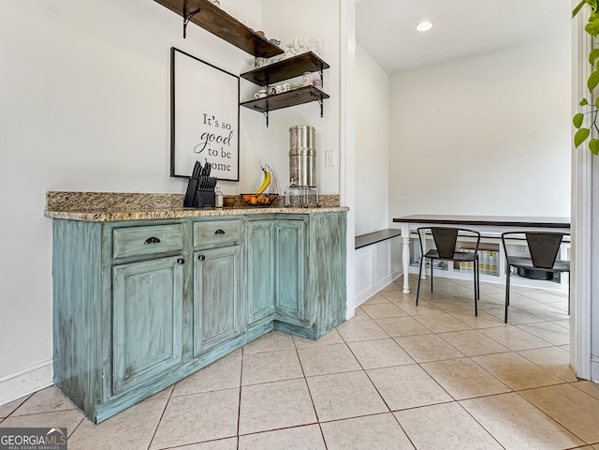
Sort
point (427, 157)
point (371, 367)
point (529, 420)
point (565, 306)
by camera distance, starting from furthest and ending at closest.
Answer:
point (427, 157), point (565, 306), point (371, 367), point (529, 420)

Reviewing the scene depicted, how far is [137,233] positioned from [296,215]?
3.37 ft

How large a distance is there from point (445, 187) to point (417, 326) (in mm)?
2446

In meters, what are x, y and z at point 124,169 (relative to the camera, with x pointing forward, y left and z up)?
(1.81, 1.08, 0.34)

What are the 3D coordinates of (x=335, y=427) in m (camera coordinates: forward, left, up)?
(1.25, -0.15, -0.86)

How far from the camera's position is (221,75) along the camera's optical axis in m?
2.37

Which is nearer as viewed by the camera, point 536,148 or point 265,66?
point 265,66

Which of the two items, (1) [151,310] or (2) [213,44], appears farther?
(2) [213,44]

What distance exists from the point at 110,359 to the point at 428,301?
271cm

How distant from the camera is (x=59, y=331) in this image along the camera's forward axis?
1504 mm

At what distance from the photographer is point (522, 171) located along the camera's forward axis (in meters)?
3.60

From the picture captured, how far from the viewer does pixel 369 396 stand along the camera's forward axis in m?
1.46

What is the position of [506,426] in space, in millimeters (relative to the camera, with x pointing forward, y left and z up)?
(1254, -889, -861)

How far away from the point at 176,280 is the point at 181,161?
0.95 meters

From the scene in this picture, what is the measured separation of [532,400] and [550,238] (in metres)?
1.29

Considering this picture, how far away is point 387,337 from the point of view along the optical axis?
7.03ft

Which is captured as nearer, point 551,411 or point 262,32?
point 551,411

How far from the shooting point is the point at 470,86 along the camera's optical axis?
3.87 meters

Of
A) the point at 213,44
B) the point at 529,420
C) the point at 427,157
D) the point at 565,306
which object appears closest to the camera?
the point at 529,420

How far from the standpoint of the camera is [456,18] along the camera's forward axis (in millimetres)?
3113

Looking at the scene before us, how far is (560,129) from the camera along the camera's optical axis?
3.40 meters

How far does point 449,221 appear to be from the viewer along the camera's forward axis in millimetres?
2816

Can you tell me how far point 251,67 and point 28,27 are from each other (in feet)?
5.23
